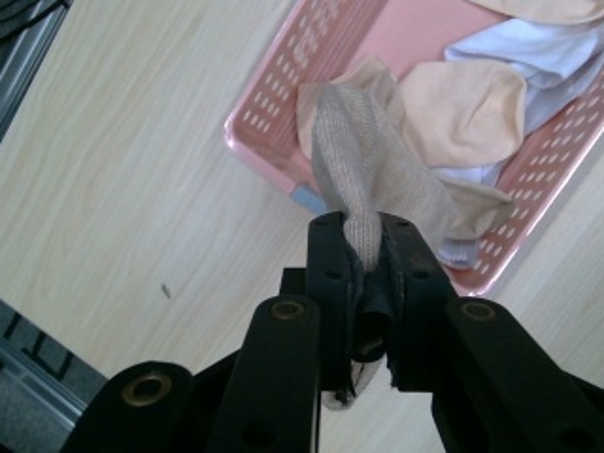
How wide is the beige cloth at <463, 97> where the fingers would close on it (inches)? 3.4 in
How far from the camera would you say the beige cloth at <463, 97> is (inches)? 12.3 in
